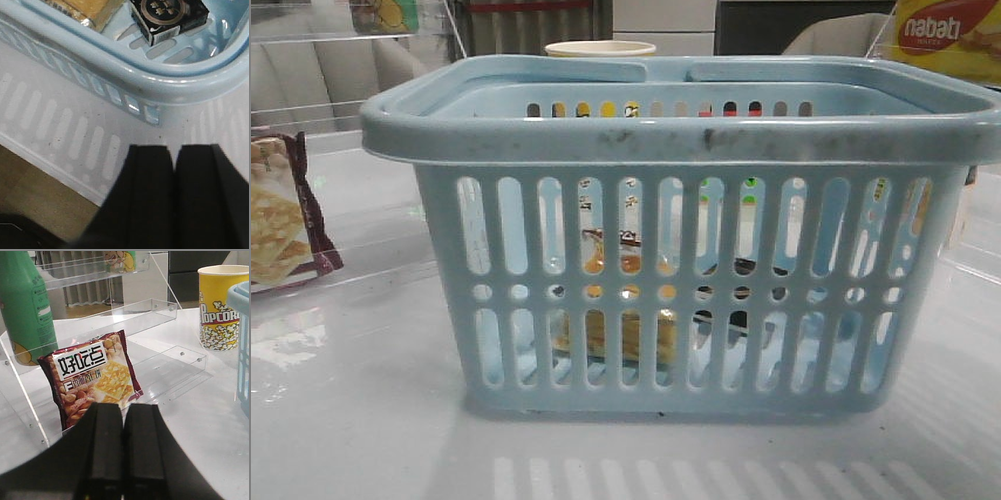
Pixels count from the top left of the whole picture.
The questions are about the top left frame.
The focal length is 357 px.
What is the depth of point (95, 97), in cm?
37.7
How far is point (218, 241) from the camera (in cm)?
7.4
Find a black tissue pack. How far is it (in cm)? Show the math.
Pixel: (169, 11)
Edges: (137, 23), (200, 0)
Size in the image = √((200 − 137)² + (23 − 0)²) = 67 px
Real size ≈ 7.8 cm
Depth = focal length × real size ÷ size in the image = 357 × 7.8 ÷ 67 = 41.6 cm
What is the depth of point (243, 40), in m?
0.200
